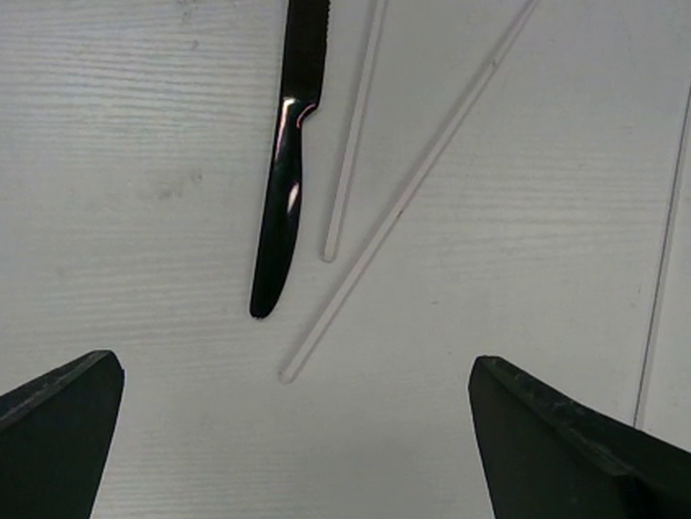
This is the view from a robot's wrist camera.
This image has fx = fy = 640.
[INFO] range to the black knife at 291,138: 0.299 m.
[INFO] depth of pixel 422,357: 0.317 m.
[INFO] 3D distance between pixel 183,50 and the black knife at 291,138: 0.063 m.
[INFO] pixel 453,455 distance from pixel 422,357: 0.053 m.
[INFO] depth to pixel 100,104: 0.287 m.
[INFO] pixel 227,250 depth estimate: 0.299 m.
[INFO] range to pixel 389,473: 0.315 m.
